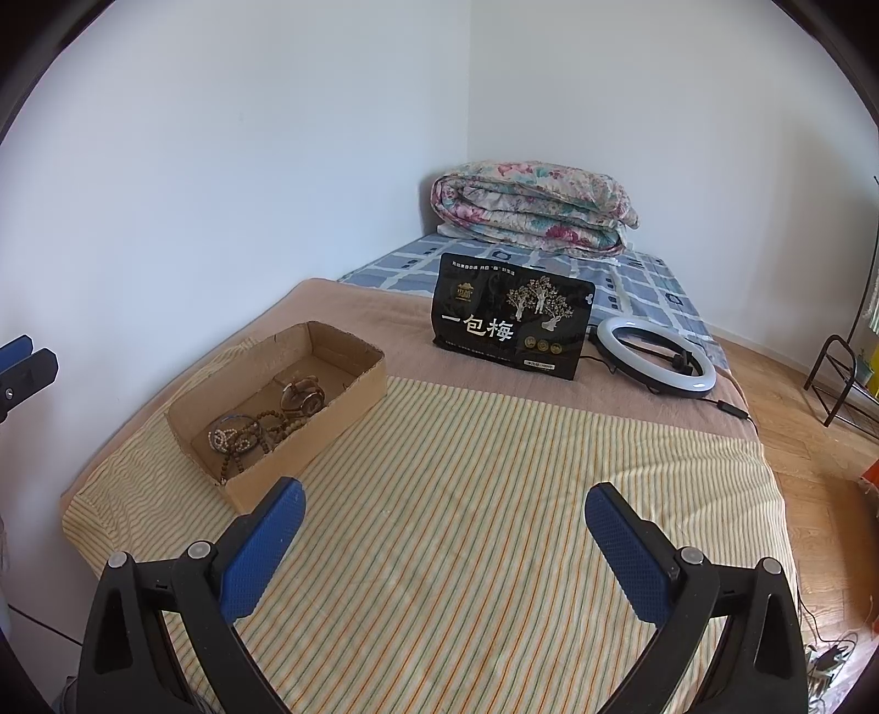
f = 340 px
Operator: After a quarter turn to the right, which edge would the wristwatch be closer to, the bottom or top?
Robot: Top
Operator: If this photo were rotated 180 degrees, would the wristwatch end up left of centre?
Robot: No
